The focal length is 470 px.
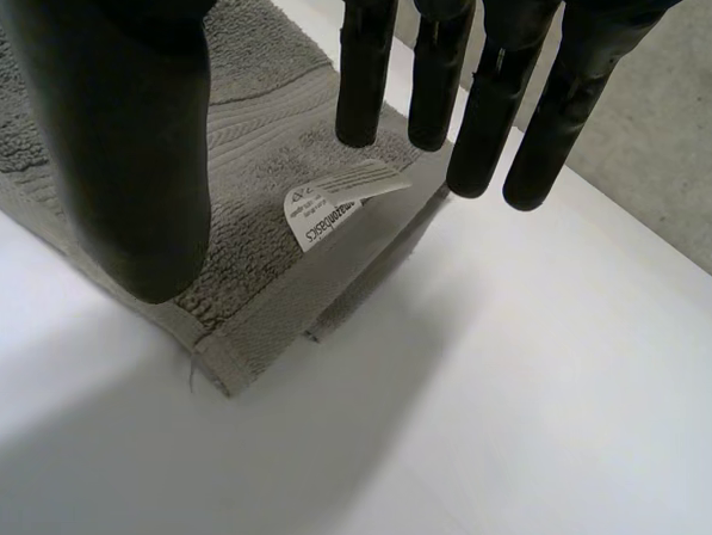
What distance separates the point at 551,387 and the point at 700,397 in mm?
126

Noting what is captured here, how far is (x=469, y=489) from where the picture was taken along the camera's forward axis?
156 millimetres

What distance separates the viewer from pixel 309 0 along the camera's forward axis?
0.554m

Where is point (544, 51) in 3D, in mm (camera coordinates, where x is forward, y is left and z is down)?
(562, -230, -263)

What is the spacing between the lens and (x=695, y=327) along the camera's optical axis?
0.350 metres

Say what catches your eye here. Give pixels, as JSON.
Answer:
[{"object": "white label", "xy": [342, 198]}]

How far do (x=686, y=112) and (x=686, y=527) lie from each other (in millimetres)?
486

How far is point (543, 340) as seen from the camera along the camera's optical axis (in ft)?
0.763

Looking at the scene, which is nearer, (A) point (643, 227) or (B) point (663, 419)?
(B) point (663, 419)

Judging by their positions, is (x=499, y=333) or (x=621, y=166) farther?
(x=621, y=166)

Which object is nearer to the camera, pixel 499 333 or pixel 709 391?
pixel 499 333

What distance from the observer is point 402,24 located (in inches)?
25.32

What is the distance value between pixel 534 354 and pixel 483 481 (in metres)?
0.080

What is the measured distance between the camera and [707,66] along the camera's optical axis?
488 mm

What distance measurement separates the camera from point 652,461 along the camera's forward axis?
0.206 meters

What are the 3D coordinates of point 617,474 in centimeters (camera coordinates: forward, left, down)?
(19.0, -10.6, 8.4)

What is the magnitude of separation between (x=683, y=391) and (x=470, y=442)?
0.564 feet

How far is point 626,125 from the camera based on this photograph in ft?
1.787
